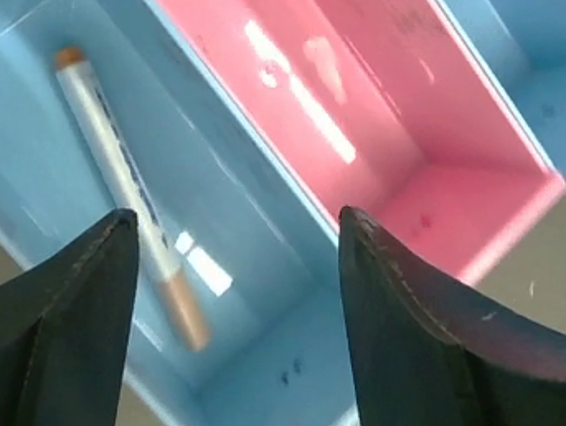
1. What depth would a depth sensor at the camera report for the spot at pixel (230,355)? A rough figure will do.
around 266 millimetres
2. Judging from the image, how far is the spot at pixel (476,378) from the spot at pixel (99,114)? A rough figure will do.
around 189 millimetres
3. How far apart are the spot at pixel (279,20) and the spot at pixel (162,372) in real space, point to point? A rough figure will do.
around 145 millimetres
